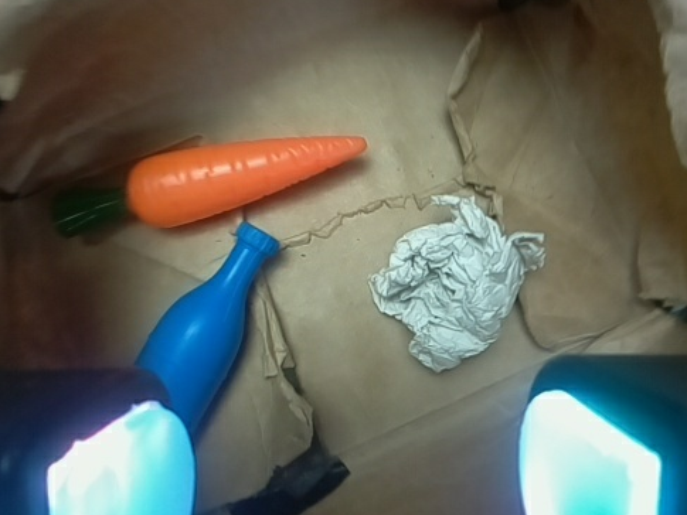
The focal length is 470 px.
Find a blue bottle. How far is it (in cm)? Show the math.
Pixel: (201, 334)
Edges: (173, 305), (242, 343)
Apparent span = √((242 − 173)² + (343 − 305)²) = 79 px
Actual span ≈ 2.9 cm
Depth = focal length × actual span ÷ apparent span = 470 × 2.9 ÷ 79 = 17.3 cm
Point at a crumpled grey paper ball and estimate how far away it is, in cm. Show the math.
Pixel: (453, 280)
Edges: (409, 346), (490, 218)
Apparent span = √((490 − 409)² + (346 − 218)²) = 151 px
Actual span ≈ 5.9 cm
Depth = focal length × actual span ÷ apparent span = 470 × 5.9 ÷ 151 = 18.4 cm
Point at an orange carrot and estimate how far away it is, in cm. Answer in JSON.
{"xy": [241, 180], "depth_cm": 18.1}
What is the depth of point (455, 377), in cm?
19.9
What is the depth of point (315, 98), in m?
0.21
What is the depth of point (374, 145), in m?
0.21
